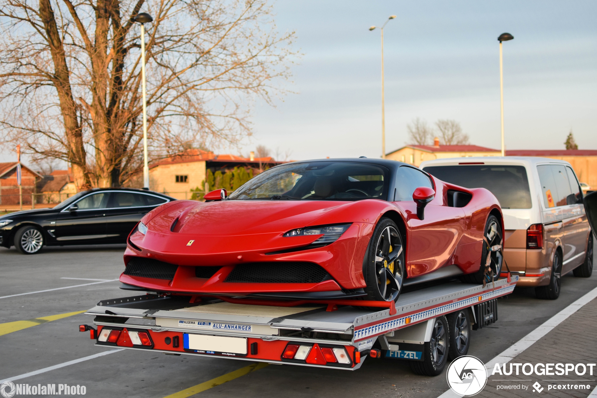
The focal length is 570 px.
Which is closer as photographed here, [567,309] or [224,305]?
[224,305]

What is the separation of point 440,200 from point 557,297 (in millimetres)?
3727

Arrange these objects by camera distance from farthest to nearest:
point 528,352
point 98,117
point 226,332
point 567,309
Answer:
point 98,117 → point 567,309 → point 528,352 → point 226,332

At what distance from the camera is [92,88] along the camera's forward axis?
20234mm

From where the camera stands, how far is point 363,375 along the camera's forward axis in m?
4.71

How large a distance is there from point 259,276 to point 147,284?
0.88 meters

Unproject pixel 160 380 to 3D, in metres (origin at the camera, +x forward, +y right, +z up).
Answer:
(4.56, -1.10, -1.45)

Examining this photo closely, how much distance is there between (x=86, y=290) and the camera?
8.72 meters

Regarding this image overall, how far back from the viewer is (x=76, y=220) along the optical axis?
13805 mm

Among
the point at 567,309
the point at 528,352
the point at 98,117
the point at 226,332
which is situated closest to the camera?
the point at 226,332

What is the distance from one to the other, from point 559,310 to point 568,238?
5.75 feet

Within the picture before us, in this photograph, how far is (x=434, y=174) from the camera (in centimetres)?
833

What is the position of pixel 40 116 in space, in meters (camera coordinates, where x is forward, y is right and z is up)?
(19.86, -8.95, 2.88)

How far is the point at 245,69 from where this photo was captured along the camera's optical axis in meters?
21.7

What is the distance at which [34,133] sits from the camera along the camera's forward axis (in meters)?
19.8

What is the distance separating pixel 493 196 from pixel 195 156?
17.4m

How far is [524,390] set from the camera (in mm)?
4336

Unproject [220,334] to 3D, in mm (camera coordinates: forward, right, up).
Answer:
(3684, -504, -871)

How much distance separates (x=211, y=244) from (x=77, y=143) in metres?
18.3

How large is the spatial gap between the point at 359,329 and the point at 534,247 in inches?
188

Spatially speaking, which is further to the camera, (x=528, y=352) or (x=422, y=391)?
(x=528, y=352)

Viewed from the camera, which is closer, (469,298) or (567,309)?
(469,298)

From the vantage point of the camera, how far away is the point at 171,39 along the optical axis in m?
21.7
